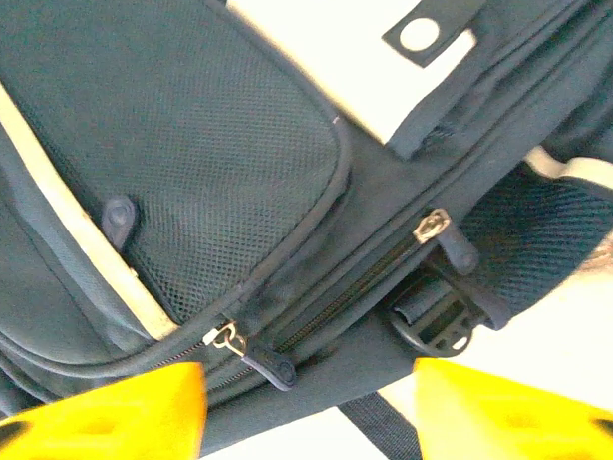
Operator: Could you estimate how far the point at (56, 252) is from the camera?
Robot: 159 millimetres.
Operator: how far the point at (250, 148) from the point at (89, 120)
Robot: 82 millimetres.
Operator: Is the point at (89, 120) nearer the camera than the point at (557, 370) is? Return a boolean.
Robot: True
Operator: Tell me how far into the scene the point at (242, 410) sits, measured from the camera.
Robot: 165 millimetres.
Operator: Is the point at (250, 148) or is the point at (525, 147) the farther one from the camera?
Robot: The point at (525, 147).
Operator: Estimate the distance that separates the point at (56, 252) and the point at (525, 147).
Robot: 209 millimetres.
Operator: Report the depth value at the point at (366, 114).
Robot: 166 millimetres.
